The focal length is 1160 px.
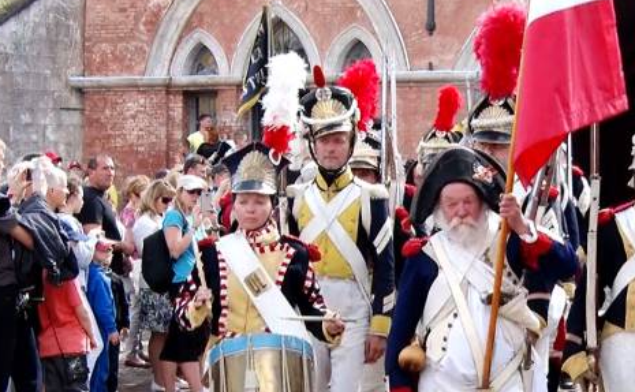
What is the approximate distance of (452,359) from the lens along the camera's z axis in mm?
5078

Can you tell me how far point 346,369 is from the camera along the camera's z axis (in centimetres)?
660

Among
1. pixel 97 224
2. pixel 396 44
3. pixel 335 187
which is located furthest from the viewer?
pixel 396 44

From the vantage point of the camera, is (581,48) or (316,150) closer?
(581,48)

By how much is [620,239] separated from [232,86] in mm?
15234

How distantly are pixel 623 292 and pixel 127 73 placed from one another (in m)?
16.3

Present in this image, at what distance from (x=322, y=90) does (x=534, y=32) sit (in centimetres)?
222

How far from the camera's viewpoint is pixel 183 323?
19.5 ft

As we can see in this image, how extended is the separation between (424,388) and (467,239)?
27.8 inches

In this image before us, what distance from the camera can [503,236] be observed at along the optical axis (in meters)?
4.96

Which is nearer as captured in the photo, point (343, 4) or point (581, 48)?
point (581, 48)

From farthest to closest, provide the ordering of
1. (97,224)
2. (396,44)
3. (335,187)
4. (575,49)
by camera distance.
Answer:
(396,44) > (97,224) > (335,187) > (575,49)

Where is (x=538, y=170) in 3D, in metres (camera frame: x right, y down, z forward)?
(0.98, -0.11, 5.11)

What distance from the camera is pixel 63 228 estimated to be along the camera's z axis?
26.4 feet

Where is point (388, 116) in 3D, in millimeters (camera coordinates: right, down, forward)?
(555, -616, 9088)

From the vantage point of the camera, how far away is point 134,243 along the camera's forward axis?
427 inches

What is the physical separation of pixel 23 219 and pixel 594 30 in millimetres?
4128

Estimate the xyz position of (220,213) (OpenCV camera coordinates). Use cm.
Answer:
(-62, 12, 750)

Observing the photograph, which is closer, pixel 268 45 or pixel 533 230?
pixel 533 230

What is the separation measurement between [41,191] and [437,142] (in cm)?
310

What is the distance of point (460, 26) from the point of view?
19.4 meters

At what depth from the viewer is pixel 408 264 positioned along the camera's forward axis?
213 inches

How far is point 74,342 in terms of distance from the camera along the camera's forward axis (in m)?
8.14
